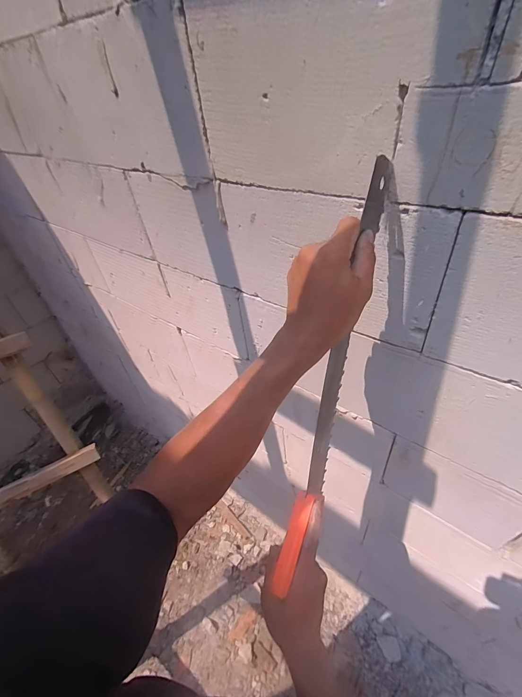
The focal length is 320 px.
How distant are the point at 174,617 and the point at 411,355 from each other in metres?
1.356

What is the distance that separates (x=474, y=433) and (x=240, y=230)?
1.531 feet

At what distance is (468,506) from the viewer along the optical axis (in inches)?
22.60

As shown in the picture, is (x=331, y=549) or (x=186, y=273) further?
(x=331, y=549)

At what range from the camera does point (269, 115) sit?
381 mm

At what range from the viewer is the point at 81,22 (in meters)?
0.459

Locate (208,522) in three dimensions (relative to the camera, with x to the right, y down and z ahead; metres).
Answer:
(-0.238, 0.783, 1.454)

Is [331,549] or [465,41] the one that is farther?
[331,549]

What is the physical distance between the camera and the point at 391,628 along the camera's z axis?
109.6 centimetres

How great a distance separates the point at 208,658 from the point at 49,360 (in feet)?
4.866

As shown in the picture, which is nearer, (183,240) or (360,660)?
(183,240)

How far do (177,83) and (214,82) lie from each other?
0.064 meters

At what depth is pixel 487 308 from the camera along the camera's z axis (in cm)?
36.0

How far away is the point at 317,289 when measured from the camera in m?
0.299

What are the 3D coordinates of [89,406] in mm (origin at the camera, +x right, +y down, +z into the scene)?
(-1078, 367, 2029)

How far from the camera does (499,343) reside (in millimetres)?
374

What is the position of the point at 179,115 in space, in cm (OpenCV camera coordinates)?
(-11.3, -32.5, 45.0)

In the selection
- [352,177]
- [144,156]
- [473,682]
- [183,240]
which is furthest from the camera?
[473,682]

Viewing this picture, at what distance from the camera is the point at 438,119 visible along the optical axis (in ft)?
0.946

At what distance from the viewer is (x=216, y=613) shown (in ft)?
3.988

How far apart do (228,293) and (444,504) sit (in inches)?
22.85

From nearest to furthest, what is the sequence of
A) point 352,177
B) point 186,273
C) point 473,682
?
point 352,177 → point 186,273 → point 473,682

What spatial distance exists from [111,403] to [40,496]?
0.556 metres
